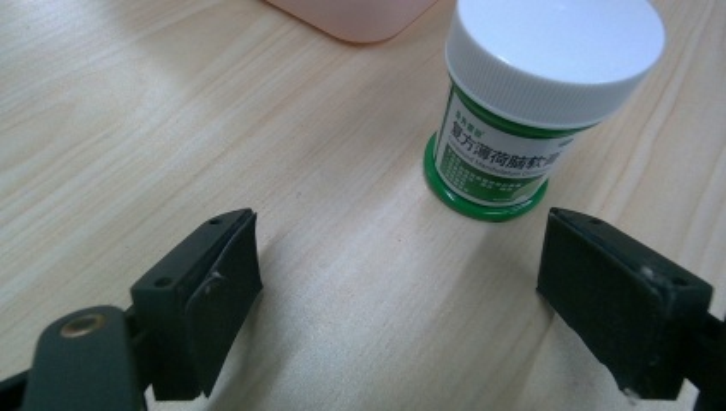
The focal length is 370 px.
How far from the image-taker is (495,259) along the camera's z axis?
0.103 m

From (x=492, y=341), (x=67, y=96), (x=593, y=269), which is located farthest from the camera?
(x=67, y=96)

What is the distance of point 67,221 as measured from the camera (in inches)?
4.27

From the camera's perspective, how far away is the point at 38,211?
4.34 inches

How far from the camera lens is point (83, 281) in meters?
0.100

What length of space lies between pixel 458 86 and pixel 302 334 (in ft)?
0.228

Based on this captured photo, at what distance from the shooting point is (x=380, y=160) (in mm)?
120

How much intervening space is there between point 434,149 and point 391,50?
0.055m

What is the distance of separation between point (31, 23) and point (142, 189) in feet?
0.354

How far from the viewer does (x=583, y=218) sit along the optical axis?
80 mm

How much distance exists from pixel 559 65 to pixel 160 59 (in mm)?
142

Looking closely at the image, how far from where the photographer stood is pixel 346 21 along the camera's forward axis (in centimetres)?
14.4

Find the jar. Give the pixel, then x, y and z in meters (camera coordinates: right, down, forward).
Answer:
(521,112), at (0.031, -0.018, 0.072)

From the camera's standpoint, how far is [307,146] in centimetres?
12.2

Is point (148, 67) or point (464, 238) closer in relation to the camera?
point (464, 238)

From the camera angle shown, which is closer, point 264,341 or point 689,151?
point 264,341

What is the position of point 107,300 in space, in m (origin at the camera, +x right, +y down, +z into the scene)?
(-0.067, 0.025, 0.097)

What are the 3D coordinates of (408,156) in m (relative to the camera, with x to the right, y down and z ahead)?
(0.015, -0.016, 0.120)
